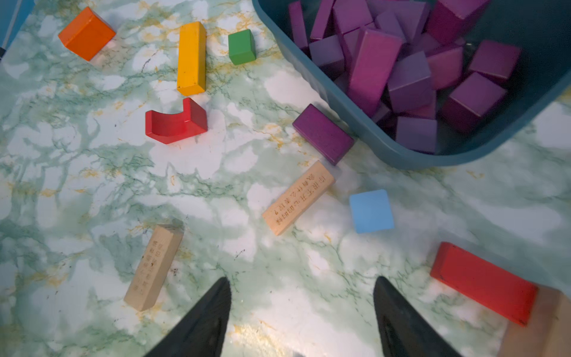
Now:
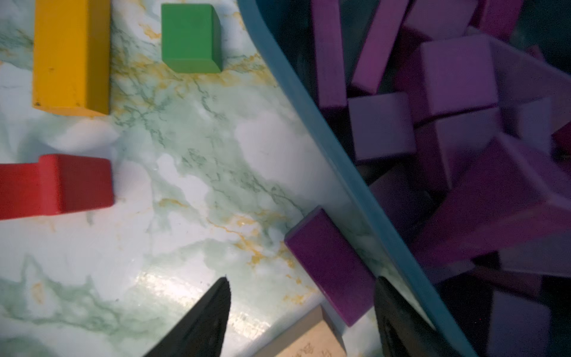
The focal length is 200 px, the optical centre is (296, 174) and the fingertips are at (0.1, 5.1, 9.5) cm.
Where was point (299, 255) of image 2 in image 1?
[301, 128]
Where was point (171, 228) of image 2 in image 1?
[235, 137]
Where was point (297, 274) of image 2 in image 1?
[304, 149]
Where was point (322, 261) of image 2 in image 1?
[314, 128]
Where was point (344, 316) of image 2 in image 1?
[330, 156]
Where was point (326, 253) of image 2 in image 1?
[315, 124]
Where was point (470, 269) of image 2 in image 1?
[386, 113]
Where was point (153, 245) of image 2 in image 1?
[226, 147]
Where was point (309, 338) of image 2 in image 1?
[311, 171]
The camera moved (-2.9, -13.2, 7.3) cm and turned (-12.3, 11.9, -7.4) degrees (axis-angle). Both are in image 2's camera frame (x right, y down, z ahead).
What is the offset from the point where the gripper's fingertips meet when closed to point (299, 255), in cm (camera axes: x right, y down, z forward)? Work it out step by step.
Match in image 1: (301, 128)
Lens distortion: small
Without the rotation = (301, 128) rotated by (12.3, -11.9, 7.4) degrees = (267, 77)
Shift in y = 77 − 255 = -178 px
Pixels from centre = 77 − 174 = -97 px
Depth = (focal length × move down − pixels from centre × move ahead) / shift = (200 × (-13.2) − (-97) × 7.3) / (-178) = (-2640 − (-708.1)) / (-178) = -1931.9 / (-178) = 10.9 cm
Right of the camera ≈ 0.2 cm
Down from the camera ≈ 4.1 cm
Offset = (right, down, depth) − fingertips = (0.2, 4.1, 10.9) − (0.1, 5.1, 9.5) = (0.1, -1.0, 1.4) cm
If I closed now, would that point be between the fingertips? no
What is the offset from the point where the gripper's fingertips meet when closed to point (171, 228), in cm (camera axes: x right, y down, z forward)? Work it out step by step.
Match in image 1: (235, 137)
Lens distortion: small
Without the rotation = (235, 137) rotated by (12.3, -11.9, 7.4) degrees = (188, 72)
Shift in y = 72 − 228 = -156 px
Pixels from centre = 72 − 174 = -102 px
Depth = (focal length × move down − pixels from centre × move ahead) / shift = (200 × (-13.2) − (-102) × 7.3) / (-156) = (-2640 − (-744.6)) / (-156) = -1895.4 / (-156) = 12.2 cm
Right of the camera ≈ -7.7 cm
Down from the camera ≈ 3.1 cm
Offset = (right, down, depth) − fingertips = (-7.7, 3.1, 12.2) − (0.1, 5.1, 9.5) = (-7.8, -2.0, 2.7) cm
If I closed now, would that point be between the fingertips? no
